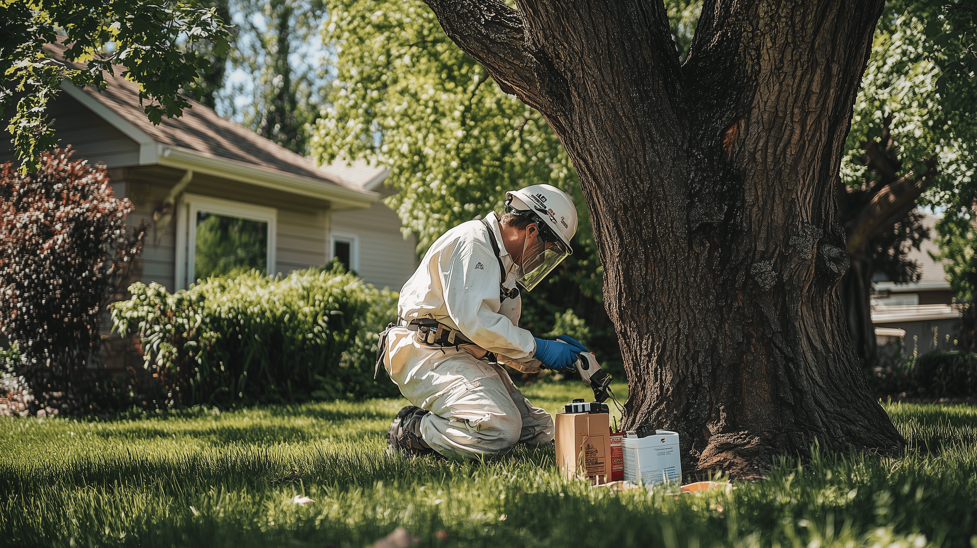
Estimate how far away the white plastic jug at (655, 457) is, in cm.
318.9
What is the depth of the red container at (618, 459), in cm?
338.8
